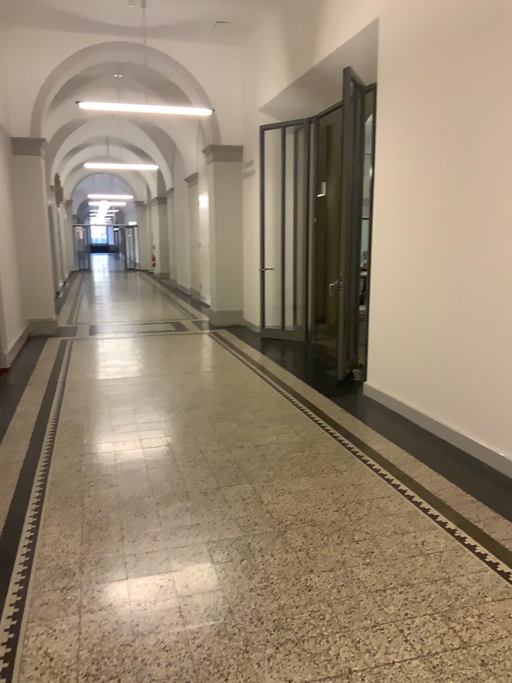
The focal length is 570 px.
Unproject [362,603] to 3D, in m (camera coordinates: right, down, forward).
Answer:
(0.45, 1.13, 2.37)

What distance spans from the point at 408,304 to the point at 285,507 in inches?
88.4

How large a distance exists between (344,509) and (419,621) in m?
0.95

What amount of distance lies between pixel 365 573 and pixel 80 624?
4.07 ft

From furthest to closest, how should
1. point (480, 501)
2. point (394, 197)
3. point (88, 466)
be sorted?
point (394, 197) → point (88, 466) → point (480, 501)

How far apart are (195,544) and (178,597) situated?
0.43 meters

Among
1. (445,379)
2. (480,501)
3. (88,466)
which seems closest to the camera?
(480,501)

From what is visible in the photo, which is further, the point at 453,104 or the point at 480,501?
the point at 453,104

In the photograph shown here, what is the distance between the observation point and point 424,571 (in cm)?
259

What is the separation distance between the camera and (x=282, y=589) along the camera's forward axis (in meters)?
2.47

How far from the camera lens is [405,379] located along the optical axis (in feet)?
15.8

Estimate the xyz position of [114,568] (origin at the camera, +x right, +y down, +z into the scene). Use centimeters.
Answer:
(-65, 108, 262)

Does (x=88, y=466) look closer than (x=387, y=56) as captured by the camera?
Yes

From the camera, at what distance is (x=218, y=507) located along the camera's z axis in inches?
127

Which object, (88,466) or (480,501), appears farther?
(88,466)

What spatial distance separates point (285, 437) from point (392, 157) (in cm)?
253

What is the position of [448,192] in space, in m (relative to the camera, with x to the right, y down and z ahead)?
(1.39, -1.02, 4.08)

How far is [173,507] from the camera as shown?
10.6 feet

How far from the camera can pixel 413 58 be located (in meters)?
4.47

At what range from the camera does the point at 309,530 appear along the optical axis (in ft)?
9.69

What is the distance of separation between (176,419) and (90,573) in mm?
2152

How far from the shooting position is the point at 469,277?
389 cm

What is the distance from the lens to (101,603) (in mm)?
2369
